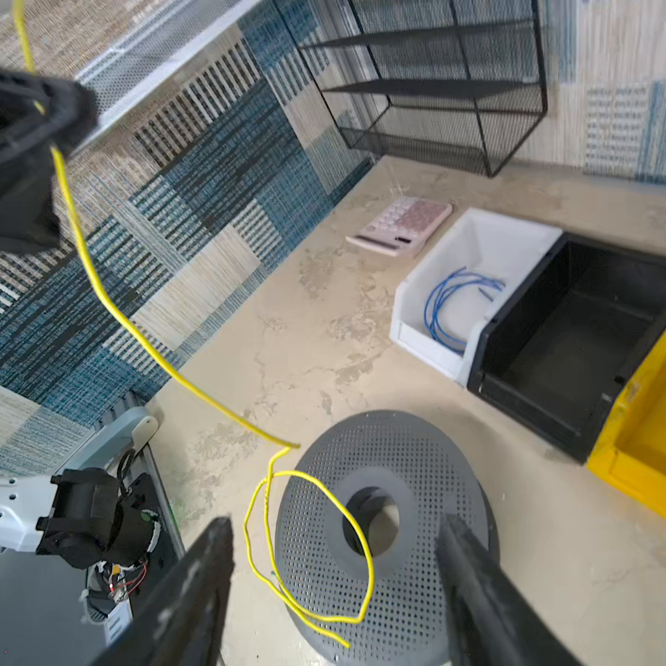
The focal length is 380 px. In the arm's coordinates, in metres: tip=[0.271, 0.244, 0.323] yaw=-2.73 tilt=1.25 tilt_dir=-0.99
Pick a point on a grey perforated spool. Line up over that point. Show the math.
Grey perforated spool: at (383, 449)
Going straight down, the gripper lands at: (502, 645)
Gap right in the picture ~ -0.061 m
Gap up in the picture ~ 0.138 m
Picture right, in the arm's axes = (cos(yaw), sin(yaw)) = (cos(-2.73), sin(-2.73)) = (-0.916, -0.400)
Picture up, in the arm's axes = (-sin(yaw), cos(yaw)) = (0.400, -0.916)
Move = gap right * picture right + gap up * picture up = -0.061 * (-0.916, -0.400) + 0.138 * (0.400, -0.916) = (0.111, -0.102) m
New position = tip + move = (0.271, 0.244) + (0.111, -0.102) = (0.382, 0.142) m
Length of the move = sqrt(0.111**2 + (-0.102)**2) = 0.151 m
Already lined up (within 0.02 m)? 0.151 >= 0.02, so no
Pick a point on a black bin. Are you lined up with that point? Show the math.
Black bin: at (569, 338)
Going straight down, the gripper lands at: (502, 645)
Gap right in the picture ~ 0.142 m
Gap up in the picture ~ 0.239 m
Picture right, in the arm's axes = (cos(yaw), sin(yaw)) = (cos(-2.73), sin(-2.73)) = (-0.916, -0.400)
Picture up, in the arm's axes = (-sin(yaw), cos(yaw)) = (0.400, -0.916)
Move = gap right * picture right + gap up * picture up = 0.142 * (-0.916, -0.400) + 0.239 * (0.400, -0.916) = (-0.034, -0.276) m
New position = tip + move = (0.271, 0.244) + (-0.034, -0.276) = (0.237, -0.032) m
Length of the move = sqrt((-0.034)**2 + (-0.276)**2) = 0.278 m
Lined up (within 0.02 m)? 0.278 >= 0.02, so no
